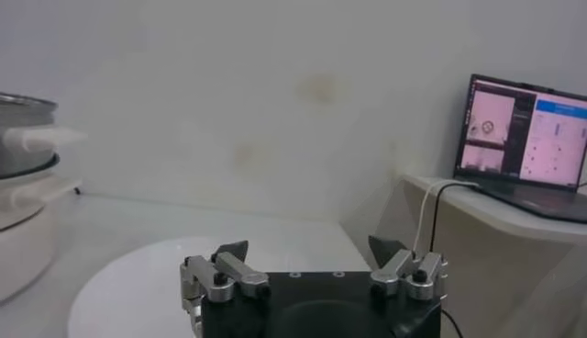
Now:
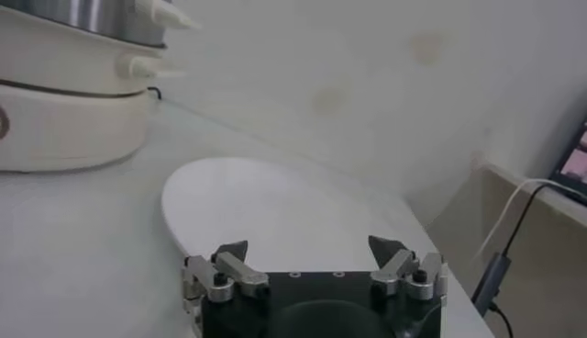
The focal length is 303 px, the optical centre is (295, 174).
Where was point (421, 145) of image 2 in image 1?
[341, 173]
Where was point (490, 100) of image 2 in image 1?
[386, 120]
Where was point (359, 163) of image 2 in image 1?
[291, 203]
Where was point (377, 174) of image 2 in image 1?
[310, 210]
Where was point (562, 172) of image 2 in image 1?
[462, 166]
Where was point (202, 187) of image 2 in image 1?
[121, 288]
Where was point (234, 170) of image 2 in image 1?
[157, 256]
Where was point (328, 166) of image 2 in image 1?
[263, 214]
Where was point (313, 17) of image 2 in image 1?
[211, 85]
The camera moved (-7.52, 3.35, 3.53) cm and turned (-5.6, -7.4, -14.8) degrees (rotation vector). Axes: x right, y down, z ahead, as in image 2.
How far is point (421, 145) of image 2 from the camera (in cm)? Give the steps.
Same point in image 1: (341, 173)
Lens distortion: small
With the camera's turn undone = (341, 173) rotated by (5.6, 7.4, 14.8) degrees = (384, 160)
Disparity in x = 384 - 421 = -37 px
Pixels from centre = 384 - 295 = 89 px
Depth = (focal length * move right - pixels from centre * move ahead) / disparity = (303 * (-7.52) - 89 * 3.53) / (-37) = (-2278.56 - 314.17) / (-37) = -2592.73 / (-37) = 70.1 cm
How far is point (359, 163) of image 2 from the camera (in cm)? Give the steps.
Same point in image 1: (291, 203)
Lens distortion: small
With the camera's turn undone = (291, 203) rotated by (5.6, 7.4, 14.8) degrees = (326, 177)
Disparity in x = 326 - 359 = -33 px
Pixels from centre = 326 - 295 = 31 px
Depth = (focal length * move right - pixels from centre * move ahead) / disparity = (303 * (-7.52) - 31 * 3.53) / (-33) = (-2278.56 - 109.43) / (-33) = -2387.99 / (-33) = 72.4 cm
